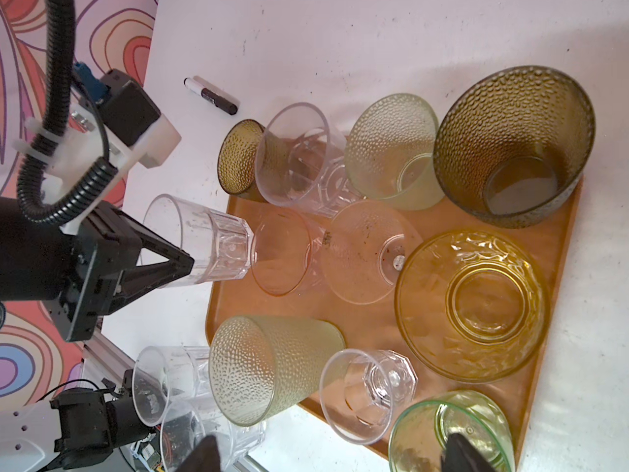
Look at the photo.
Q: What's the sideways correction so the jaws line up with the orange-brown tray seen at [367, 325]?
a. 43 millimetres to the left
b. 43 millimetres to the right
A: b. 43 millimetres to the right
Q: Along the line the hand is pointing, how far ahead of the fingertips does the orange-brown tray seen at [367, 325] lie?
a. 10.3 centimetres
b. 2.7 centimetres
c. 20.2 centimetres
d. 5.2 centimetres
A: c. 20.2 centimetres
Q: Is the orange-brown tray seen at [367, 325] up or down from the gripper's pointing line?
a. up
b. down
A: b. down
